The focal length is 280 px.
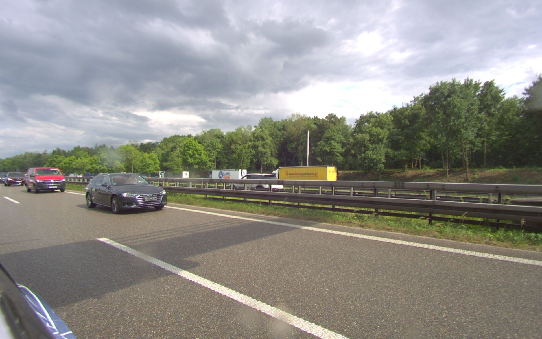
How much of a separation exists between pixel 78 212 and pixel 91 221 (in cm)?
313

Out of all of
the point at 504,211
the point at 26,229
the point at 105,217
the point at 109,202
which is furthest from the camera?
the point at 109,202

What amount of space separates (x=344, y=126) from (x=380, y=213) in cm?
6285

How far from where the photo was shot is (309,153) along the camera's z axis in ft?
249

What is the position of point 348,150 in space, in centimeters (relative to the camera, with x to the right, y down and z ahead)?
(1837, -396, 6365)

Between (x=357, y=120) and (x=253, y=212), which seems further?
(x=357, y=120)

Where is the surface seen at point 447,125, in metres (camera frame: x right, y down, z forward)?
(27.34, -6.41, 42.67)

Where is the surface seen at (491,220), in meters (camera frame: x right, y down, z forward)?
(5.38, 1.21, 6.73)

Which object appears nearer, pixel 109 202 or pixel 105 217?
pixel 105 217

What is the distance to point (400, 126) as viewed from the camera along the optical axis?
54520 mm

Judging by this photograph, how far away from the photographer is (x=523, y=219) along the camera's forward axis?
561 centimetres

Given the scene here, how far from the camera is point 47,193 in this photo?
2175 centimetres

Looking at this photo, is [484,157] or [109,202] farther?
[484,157]

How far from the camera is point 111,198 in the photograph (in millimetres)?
10294

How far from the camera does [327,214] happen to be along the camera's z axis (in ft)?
28.0

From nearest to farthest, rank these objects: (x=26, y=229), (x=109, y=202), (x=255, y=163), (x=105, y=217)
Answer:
(x=26, y=229) < (x=105, y=217) < (x=109, y=202) < (x=255, y=163)

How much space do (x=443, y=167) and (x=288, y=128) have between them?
125ft

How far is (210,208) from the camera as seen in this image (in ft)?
37.4

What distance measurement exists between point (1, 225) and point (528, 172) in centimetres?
5424

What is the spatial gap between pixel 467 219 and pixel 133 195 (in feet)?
34.6

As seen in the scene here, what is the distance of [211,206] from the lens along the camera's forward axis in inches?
453

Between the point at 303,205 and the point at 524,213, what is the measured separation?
225 inches

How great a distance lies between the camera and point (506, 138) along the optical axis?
5102 cm
